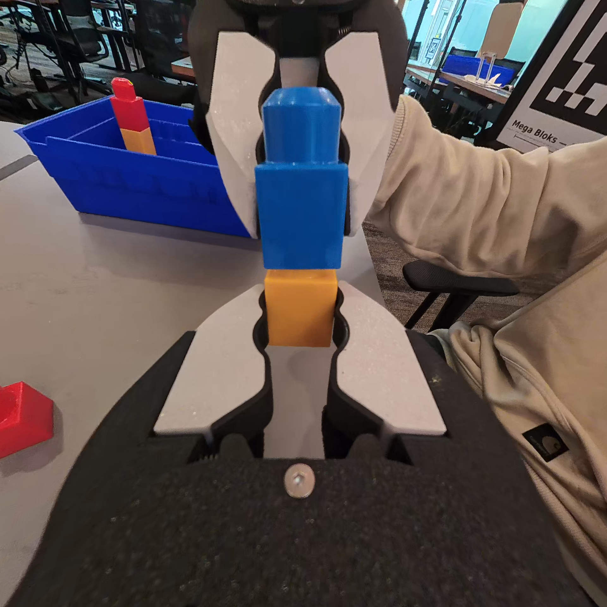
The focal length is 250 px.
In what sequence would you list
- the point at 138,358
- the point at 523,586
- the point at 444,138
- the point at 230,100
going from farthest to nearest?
the point at 444,138 > the point at 138,358 > the point at 230,100 > the point at 523,586

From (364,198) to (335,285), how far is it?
39 mm

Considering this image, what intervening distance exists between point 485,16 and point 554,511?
5.90 metres

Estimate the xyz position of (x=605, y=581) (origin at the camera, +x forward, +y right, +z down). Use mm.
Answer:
(271, 322, 296)

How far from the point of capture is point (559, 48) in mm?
462

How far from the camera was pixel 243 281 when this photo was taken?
1.076 feet

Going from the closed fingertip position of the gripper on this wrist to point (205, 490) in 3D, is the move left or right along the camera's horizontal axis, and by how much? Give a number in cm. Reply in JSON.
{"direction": "left", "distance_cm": 1.7}

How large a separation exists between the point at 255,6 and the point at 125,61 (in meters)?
3.68

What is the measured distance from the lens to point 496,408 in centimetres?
34.7

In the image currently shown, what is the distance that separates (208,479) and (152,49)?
2.98 m

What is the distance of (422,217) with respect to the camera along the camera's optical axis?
0.989 ft

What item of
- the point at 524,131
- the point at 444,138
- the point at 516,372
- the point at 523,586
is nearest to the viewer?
the point at 523,586

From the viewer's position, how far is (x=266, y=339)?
108mm

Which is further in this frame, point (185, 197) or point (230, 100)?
point (185, 197)

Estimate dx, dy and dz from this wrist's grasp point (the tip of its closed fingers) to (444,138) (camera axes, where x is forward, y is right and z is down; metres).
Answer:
(0.121, 0.147, -0.161)

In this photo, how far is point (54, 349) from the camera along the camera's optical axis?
0.23m

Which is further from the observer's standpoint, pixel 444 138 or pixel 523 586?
pixel 444 138

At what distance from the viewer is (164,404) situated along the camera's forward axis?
2.65 inches

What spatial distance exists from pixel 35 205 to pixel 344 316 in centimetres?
50.0

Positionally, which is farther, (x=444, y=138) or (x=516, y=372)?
(x=516, y=372)

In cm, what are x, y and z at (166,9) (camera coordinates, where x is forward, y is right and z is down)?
(184.5, -99.5, -212.6)

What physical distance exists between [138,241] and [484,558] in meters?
0.42

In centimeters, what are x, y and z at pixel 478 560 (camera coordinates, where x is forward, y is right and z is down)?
(4.0, 2.7, 4.0)

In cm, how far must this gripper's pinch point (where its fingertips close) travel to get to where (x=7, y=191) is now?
51.7

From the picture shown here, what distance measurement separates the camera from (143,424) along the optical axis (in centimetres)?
6.2

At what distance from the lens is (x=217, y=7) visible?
4.56 inches

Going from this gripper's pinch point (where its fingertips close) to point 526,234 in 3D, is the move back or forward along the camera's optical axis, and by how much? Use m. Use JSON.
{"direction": "forward", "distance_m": 0.172}
